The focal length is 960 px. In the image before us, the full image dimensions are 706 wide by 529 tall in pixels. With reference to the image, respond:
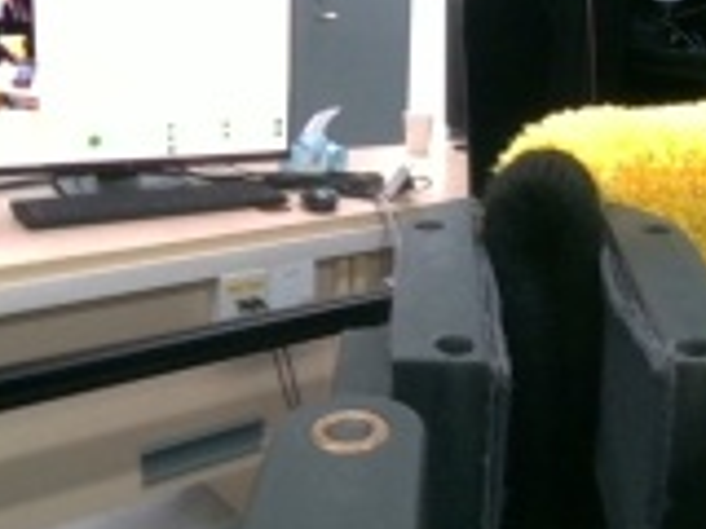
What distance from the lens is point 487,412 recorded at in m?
0.076

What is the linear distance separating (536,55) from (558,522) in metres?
1.344

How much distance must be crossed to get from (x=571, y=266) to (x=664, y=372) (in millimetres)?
20

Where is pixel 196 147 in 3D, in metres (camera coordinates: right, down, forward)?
(-0.280, -0.215, 1.772)

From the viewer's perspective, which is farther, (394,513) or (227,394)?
(227,394)

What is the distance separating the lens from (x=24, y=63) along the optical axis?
1.603 metres

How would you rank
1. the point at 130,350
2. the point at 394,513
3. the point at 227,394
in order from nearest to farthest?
the point at 394,513, the point at 130,350, the point at 227,394

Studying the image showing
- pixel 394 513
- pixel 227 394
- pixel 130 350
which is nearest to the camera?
pixel 394 513

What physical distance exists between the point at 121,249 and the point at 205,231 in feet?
0.463

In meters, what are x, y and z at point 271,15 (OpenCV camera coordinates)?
(-0.146, -0.459, 1.764)

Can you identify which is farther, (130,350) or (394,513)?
(130,350)

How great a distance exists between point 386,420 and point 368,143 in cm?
224.4

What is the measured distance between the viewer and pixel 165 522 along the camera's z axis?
2.080 metres

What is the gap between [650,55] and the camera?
1.383 meters

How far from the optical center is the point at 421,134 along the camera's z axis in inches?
84.08

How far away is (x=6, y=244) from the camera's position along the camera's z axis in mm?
1410

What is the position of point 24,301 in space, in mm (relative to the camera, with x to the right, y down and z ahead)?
(-431, 48, 1312)

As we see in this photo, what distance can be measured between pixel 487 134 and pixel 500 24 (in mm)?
159

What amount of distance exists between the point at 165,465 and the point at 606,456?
5.031ft

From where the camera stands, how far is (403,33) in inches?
209.41

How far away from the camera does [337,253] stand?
5.216 ft

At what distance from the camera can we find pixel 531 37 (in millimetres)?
1353
